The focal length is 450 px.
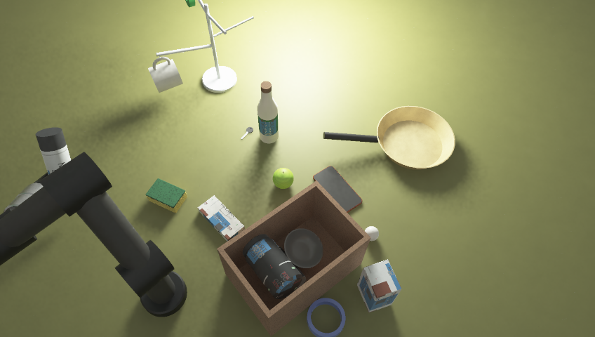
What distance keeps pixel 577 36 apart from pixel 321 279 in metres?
1.440

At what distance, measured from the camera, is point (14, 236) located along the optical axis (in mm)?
876

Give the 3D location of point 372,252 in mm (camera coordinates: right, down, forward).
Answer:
(203, 228, 1218)

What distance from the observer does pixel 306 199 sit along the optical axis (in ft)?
3.773

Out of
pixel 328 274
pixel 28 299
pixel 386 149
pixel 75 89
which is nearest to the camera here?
pixel 328 274

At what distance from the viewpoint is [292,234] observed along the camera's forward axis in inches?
46.03

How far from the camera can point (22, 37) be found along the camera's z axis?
1.656 m

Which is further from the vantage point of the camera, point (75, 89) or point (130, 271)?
point (75, 89)

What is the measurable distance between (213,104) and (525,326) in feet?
3.634

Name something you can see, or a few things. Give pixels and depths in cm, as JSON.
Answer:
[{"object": "jar", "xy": [272, 266], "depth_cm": 102.8}, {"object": "sponge", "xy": [166, 195], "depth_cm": 126.1}, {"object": "bowl", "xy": [303, 248], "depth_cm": 117.5}]

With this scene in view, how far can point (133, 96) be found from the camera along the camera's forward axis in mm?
1508

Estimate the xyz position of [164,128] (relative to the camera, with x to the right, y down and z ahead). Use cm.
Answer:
(-42.6, -12.7, 143.6)

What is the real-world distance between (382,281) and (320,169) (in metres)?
0.429

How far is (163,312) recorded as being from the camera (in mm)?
1090

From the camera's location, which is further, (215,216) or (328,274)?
(215,216)

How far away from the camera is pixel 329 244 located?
1.225m

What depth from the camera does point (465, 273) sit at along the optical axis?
1.190 meters

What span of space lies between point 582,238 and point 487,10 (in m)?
0.978
